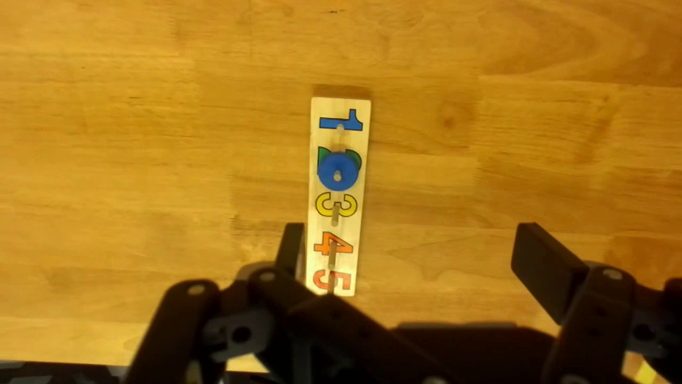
**Question:** I need the actual distance from the spot at pixel column 501, row 44 to the disc at pixel column 348, row 172, not the on-screen one. [cm]
**Answer:** About 16.9 centimeters apart.

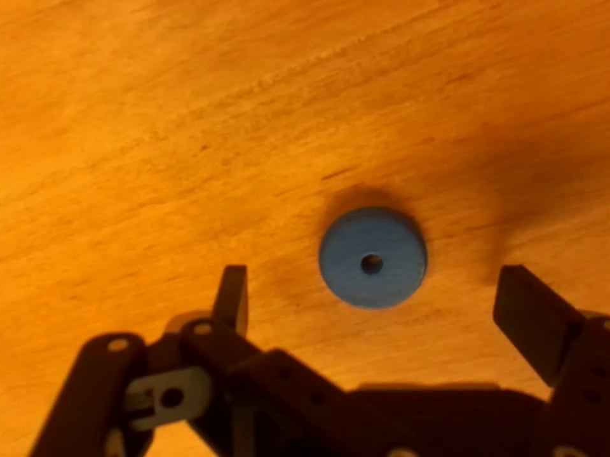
**Question:** I need the actual distance from the table at pixel column 74, row 159 to the blue disc at pixel column 371, row 289, not the on-screen one. [cm]
**Answer:** About 12.1 centimeters apart.

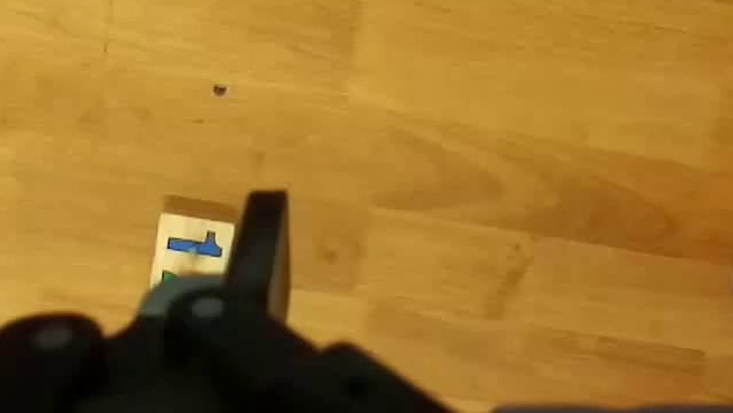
**Question:** I need the actual distance from the tabletop at pixel column 437, row 46 to the board at pixel column 179, row 228, not the on-screen one. [cm]
**Answer:** About 22.7 centimeters apart.

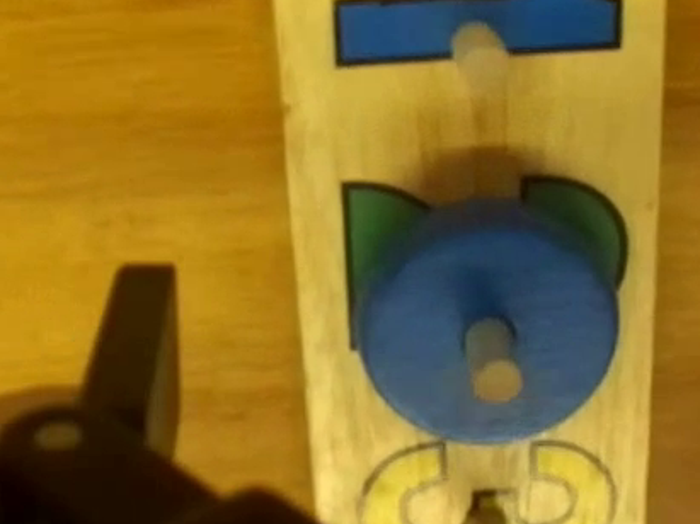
**Question:** I need the actual distance from the blue disc at pixel column 419, row 361 to the wooden board at pixel column 377, row 121, not the on-screen one. [cm]
**Answer:** About 3.5 centimeters apart.

